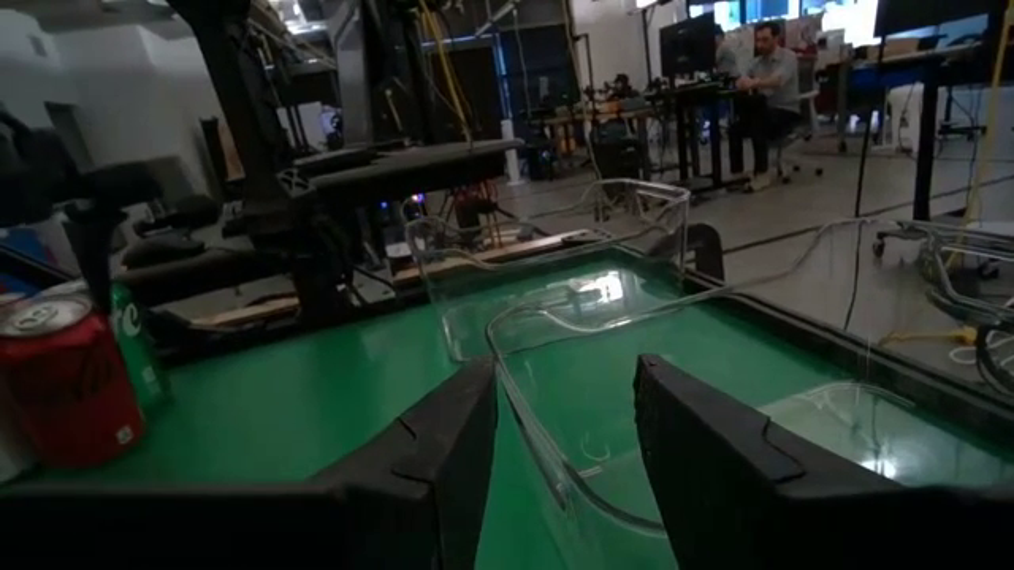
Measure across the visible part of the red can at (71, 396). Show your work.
True size ≈ 13.4 cm
Edge pixels: (36, 299), (96, 464)
Size in the image = sqrt((96 - 36)^2 + (464 - 299)^2) = 176 px
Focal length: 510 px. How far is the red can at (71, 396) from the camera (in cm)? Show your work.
Distance = focal length * true size / size in the image = 510 * 13.4 / 176 = 38.8 cm
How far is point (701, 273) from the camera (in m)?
0.523
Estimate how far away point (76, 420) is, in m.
0.376
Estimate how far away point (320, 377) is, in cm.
47.4
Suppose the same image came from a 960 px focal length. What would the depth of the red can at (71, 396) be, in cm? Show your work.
Distance = focal length * true size / size in the image = 960 * 13.4 / 176 = 73.1 cm
